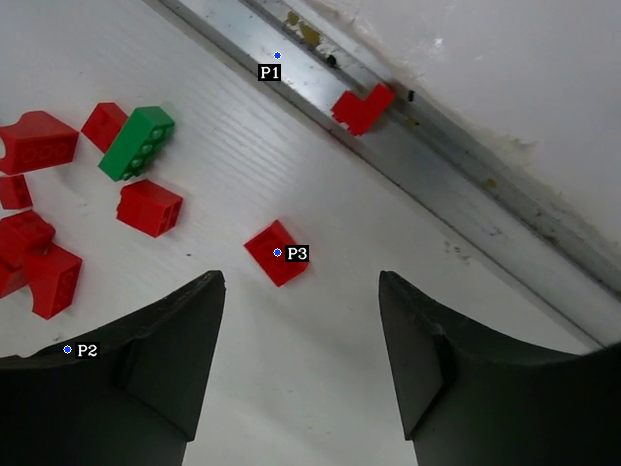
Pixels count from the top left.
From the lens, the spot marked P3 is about 16 centimeters away.
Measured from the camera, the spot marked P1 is 16 centimeters away.
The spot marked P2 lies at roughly 7 centimeters from the camera.
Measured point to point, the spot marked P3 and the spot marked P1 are 8 centimeters apart.
